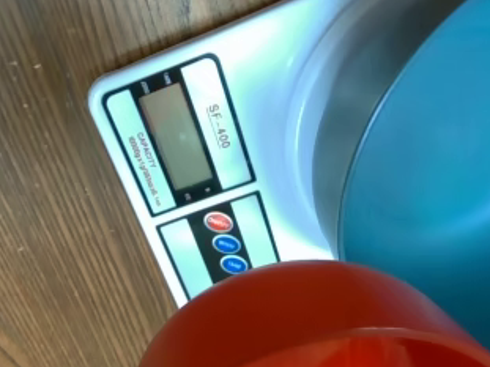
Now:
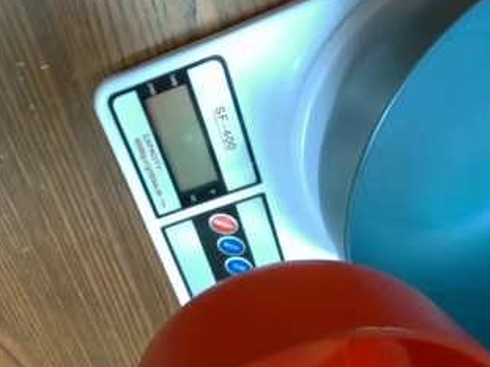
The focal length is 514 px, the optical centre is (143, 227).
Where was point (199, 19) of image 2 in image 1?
[192, 17]
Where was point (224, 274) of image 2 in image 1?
[220, 273]
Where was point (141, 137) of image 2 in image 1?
[134, 136]
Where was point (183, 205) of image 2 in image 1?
[178, 203]
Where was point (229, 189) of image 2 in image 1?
[223, 187]
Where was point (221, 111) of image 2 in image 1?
[215, 109]
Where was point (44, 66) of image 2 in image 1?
[38, 65]
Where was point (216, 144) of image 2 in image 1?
[210, 142]
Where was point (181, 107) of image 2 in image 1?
[175, 105]
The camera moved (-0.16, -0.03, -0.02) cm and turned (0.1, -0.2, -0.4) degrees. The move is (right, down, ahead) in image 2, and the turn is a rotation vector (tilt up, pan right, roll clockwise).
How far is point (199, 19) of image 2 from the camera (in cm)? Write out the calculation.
Same point in image 1: (192, 17)
Lens distortion: small
Without the rotation = (192, 17) rotated by (-0.1, 0.2, 0.4) degrees = (195, 18)
Shift in x = 195 - 199 = -4 px, too small to triangulate
Depth by eye ~ 23.7 cm
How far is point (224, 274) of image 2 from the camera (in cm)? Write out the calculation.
Same point in image 1: (220, 273)
Lens distortion: small
Without the rotation = (220, 273) rotated by (-0.1, 0.2, 0.4) degrees = (222, 274)
Shift in x = 222 - 224 = -2 px, too small to triangulate
Depth by eye ~ 28.4 cm
